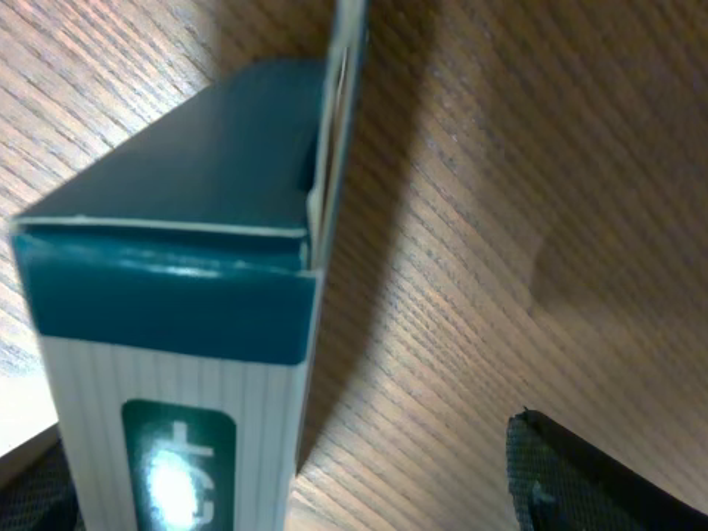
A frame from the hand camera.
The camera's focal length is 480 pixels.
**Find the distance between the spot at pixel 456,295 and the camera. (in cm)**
Roughly 12.5 cm from the viewpoint.

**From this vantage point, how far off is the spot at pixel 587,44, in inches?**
The depth is 3.8 in.

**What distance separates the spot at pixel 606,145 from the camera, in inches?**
4.2 in or so.

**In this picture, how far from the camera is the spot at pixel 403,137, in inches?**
Somewhere near 4.1 in.

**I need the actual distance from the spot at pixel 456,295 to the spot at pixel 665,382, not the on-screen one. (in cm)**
About 6.7 cm apart.

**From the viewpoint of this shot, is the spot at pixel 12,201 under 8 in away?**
yes

